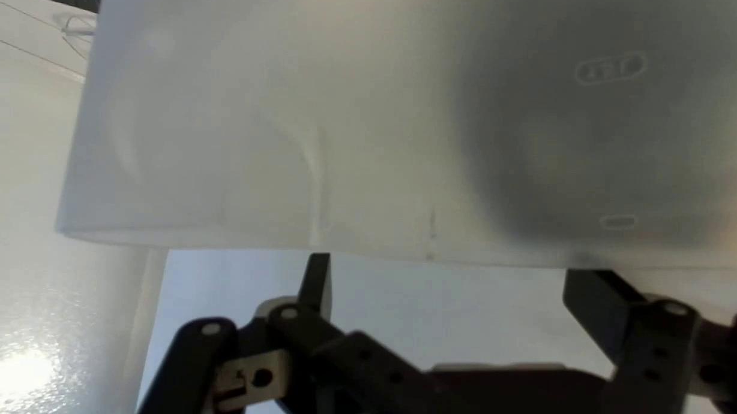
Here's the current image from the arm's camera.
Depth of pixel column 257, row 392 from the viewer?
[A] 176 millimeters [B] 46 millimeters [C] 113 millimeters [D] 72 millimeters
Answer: C
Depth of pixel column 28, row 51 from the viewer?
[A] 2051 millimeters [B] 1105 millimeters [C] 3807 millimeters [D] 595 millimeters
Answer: D
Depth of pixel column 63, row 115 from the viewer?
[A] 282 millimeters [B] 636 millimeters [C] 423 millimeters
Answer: B
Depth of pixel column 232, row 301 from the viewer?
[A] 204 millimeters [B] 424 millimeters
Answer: B
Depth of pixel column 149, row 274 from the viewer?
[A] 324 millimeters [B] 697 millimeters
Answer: B
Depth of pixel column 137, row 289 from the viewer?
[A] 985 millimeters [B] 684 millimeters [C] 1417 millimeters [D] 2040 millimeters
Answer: B
